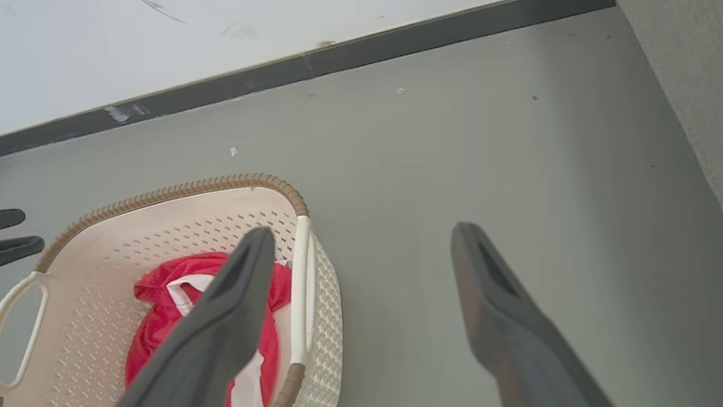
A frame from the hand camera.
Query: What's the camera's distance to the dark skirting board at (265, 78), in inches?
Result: about 26.1in
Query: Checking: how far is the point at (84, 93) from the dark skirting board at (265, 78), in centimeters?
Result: about 30.3cm
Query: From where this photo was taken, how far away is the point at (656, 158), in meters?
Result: about 0.454m
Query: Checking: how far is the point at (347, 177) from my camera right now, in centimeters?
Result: about 55.1cm
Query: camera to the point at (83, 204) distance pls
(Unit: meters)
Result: about 0.666m
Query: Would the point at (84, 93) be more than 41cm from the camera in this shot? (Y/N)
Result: Y
